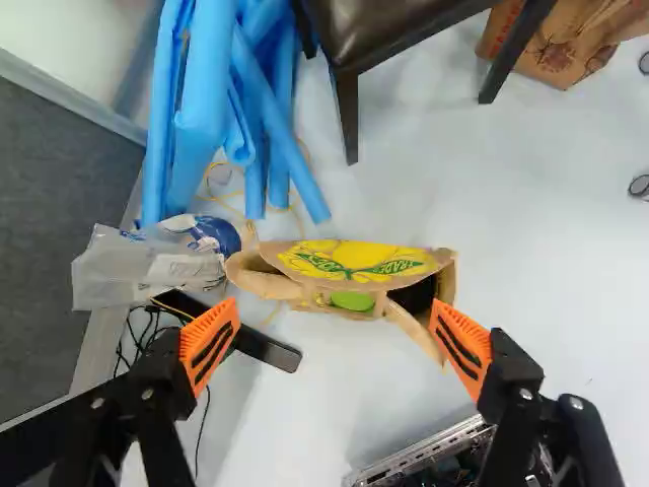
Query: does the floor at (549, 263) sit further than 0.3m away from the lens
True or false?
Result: True
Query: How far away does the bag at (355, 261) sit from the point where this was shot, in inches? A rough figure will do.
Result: Around 23in
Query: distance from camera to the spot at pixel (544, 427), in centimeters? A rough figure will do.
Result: Around 10cm
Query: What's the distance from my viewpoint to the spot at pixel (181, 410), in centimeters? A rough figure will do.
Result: Around 12cm
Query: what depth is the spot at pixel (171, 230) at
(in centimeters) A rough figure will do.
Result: Around 65cm
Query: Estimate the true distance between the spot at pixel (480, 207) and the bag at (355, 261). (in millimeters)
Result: Around 435mm
